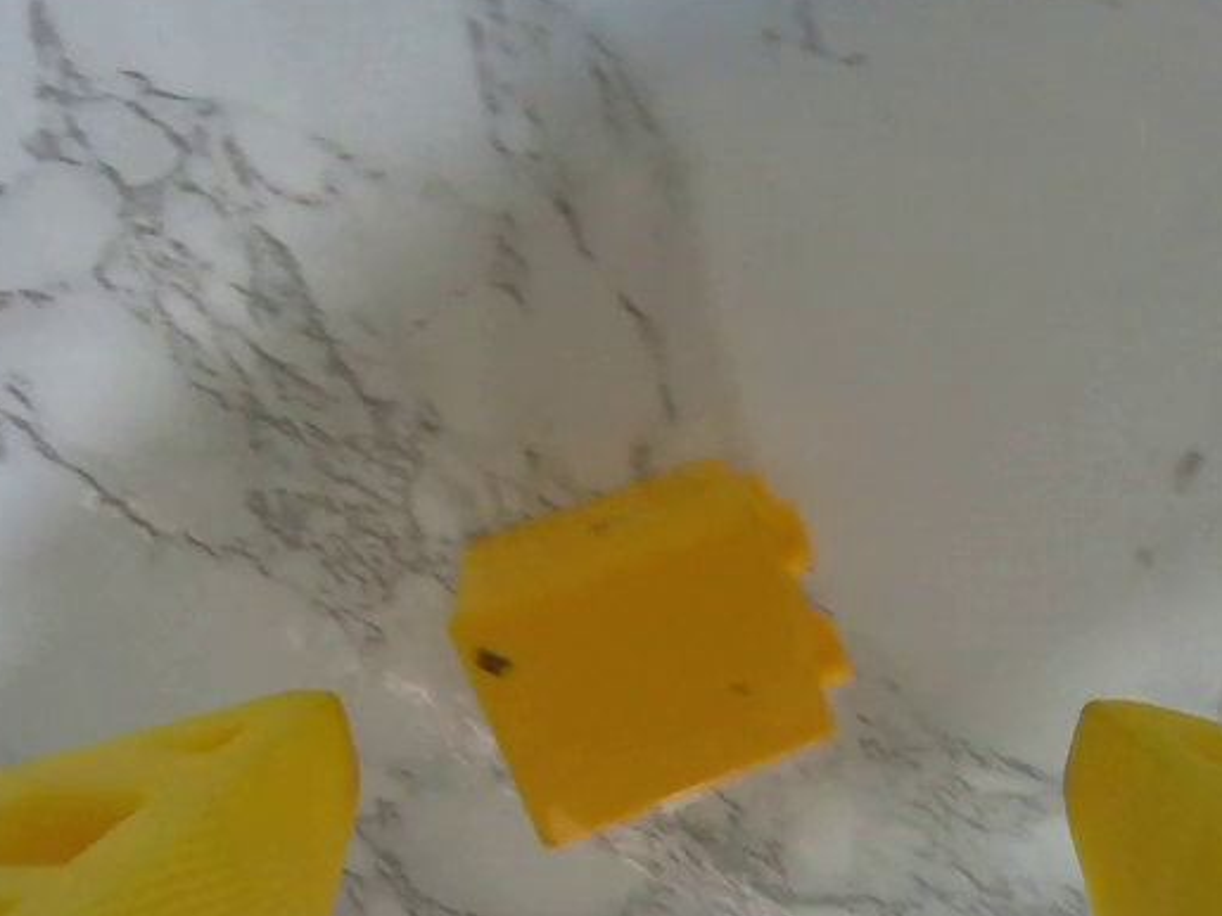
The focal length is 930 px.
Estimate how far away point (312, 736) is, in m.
0.086
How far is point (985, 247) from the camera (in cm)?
13.9
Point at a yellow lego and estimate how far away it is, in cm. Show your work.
Position in the image: (646, 675)
Edge pixels: (483, 708), (800, 581)
Span in pixels = sqrt((800 - 483)^2 + (708 - 581)^2) = 341 px
Actual span: about 4.0 cm
Depth = focal length * actual span / span in pixels = 930 * 4.0 / 341 = 10.9 cm
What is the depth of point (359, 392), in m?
0.128
